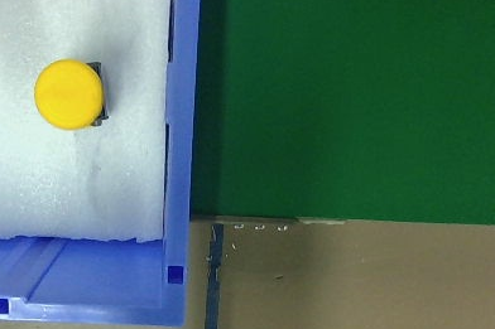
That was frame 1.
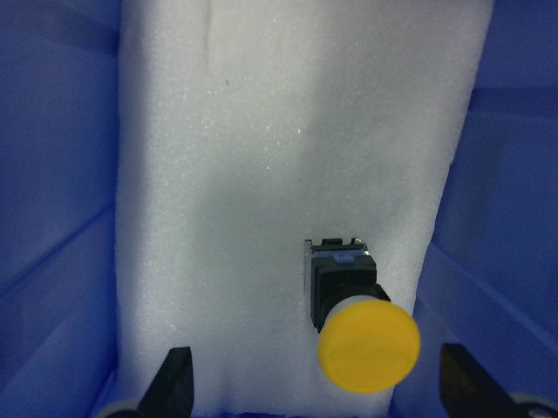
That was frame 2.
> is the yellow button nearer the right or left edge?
Right.
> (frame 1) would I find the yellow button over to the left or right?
Left.
